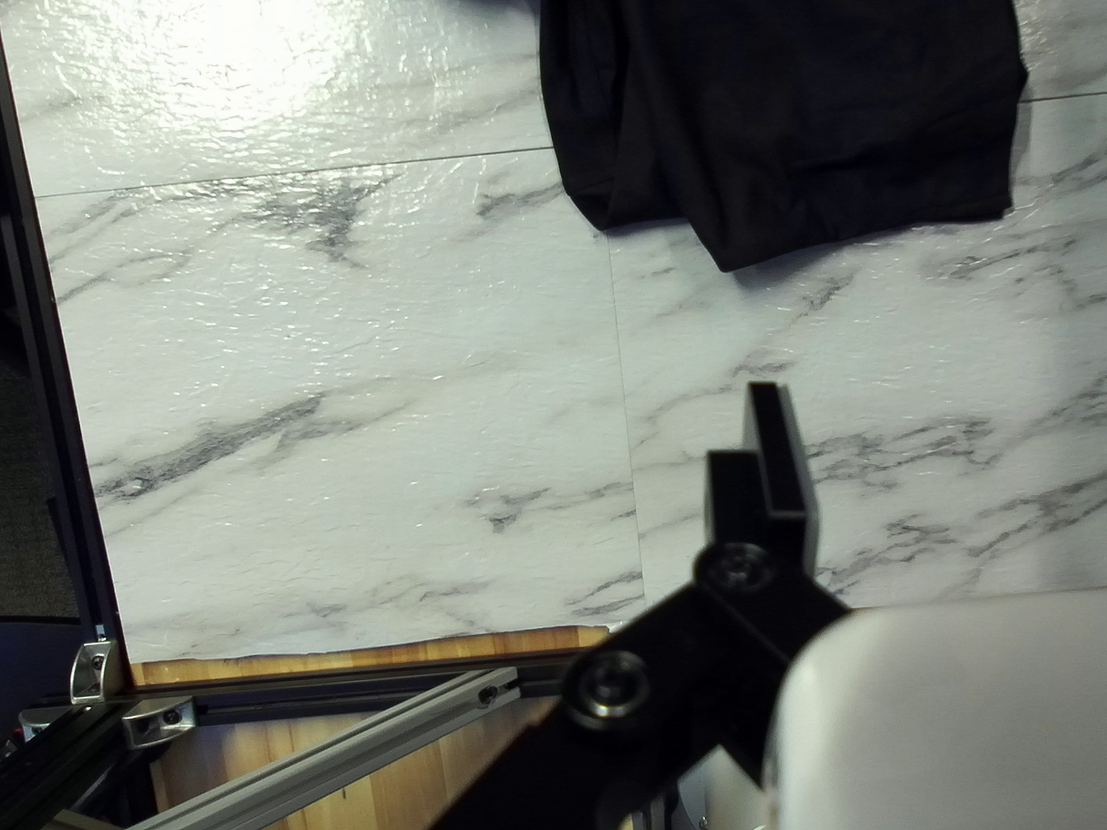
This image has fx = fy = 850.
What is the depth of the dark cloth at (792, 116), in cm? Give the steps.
Real span ≈ 24.7 cm
Edge pixels: (547, 116), (1015, 116)
Span in the image = 1015 − 547 = 468 px
Distance from the camera = focal length × real span / span in the image = 850 × 24.7 / 468 = 44.9 cm
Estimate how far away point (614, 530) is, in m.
0.488
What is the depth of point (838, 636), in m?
0.078
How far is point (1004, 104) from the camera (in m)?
0.446
